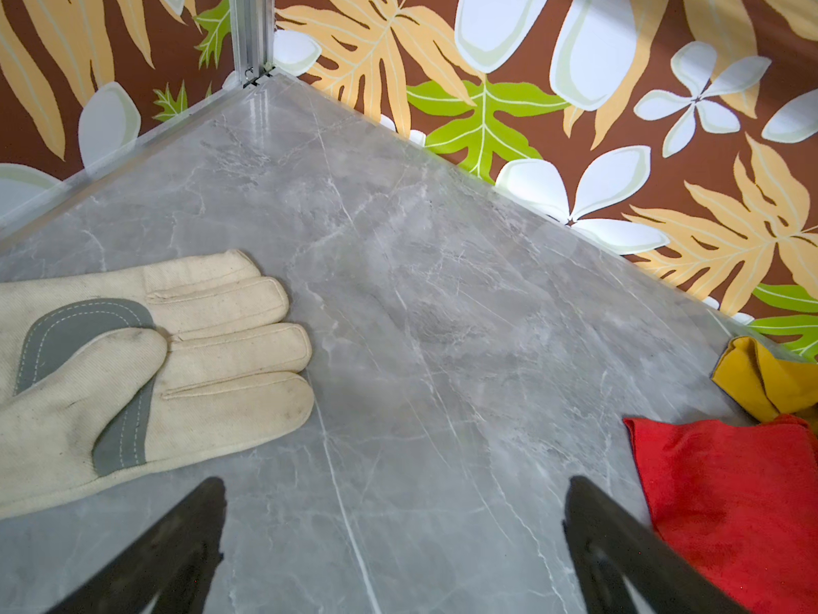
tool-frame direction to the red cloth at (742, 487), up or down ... down
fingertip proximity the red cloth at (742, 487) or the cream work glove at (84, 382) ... the cream work glove
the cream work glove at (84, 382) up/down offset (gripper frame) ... down by 1.4 inches
